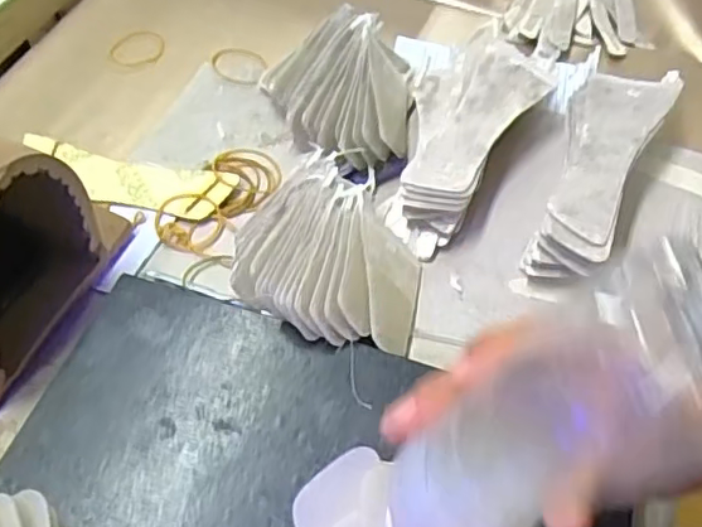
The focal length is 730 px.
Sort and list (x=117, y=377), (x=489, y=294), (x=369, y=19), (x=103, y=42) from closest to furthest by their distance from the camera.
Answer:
(x=117, y=377)
(x=489, y=294)
(x=369, y=19)
(x=103, y=42)

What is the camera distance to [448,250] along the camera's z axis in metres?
0.47

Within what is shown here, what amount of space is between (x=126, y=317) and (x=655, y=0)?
52.2cm

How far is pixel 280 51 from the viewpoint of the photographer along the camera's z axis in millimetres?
587

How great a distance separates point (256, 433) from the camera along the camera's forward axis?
37.8 cm

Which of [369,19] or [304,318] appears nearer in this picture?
[304,318]

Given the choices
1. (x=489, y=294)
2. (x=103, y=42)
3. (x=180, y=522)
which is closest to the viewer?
(x=180, y=522)

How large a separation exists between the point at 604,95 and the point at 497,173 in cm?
8.7

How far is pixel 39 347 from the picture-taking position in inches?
16.77

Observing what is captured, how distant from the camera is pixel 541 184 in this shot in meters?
0.51

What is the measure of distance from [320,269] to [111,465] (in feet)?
0.49

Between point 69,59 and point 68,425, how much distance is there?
31.9 centimetres

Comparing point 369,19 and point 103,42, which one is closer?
point 369,19

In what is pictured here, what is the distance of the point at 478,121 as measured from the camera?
493mm

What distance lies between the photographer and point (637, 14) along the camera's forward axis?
2.060 ft

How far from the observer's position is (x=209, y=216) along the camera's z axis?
482 millimetres

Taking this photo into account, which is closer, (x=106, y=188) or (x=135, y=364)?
(x=135, y=364)

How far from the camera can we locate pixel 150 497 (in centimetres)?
35.8

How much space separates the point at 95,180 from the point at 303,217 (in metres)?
0.16

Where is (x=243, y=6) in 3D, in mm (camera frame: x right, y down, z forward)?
(-92, -219, 624)

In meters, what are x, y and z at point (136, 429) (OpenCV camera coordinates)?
(-0.112, 0.086, 0.378)

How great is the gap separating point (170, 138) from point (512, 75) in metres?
0.25

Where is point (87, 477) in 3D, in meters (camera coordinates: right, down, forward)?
(-0.132, 0.107, 0.363)
